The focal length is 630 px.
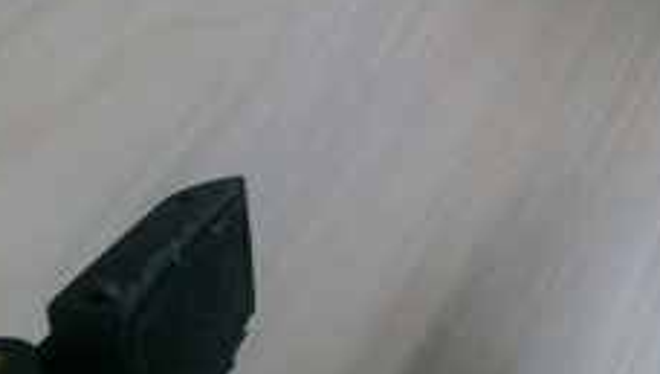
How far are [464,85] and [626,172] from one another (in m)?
0.052

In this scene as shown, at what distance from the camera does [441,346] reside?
0.148m

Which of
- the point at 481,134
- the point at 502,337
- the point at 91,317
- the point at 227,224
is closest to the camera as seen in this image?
the point at 91,317

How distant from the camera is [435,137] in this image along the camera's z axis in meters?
0.170

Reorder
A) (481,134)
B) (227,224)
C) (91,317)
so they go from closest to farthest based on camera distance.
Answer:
(91,317) < (227,224) < (481,134)

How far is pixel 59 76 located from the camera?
18.0 cm

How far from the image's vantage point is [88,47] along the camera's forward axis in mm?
183

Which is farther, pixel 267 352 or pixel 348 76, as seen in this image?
pixel 348 76

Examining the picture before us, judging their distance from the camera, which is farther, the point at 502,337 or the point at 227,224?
the point at 502,337

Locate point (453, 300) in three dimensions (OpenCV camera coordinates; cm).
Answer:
(3.0, 2.8, 15.2)

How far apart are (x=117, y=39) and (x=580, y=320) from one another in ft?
0.476

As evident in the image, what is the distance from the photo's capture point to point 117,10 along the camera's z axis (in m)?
0.189

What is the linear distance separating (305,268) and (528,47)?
0.093 m

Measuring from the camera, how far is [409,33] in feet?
0.606

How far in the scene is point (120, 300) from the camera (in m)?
0.068

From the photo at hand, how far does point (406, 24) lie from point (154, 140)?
78 mm

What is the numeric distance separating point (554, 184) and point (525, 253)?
2.2 centimetres

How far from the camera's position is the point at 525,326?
149 millimetres

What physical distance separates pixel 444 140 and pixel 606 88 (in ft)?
0.175

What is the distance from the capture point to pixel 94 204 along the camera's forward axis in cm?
16.4

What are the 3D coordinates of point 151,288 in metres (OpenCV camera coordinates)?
(-0.019, 0.011, 0.073)

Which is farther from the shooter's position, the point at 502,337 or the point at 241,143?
the point at 241,143

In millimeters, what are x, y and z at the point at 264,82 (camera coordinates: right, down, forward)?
(-17, -29, 178)
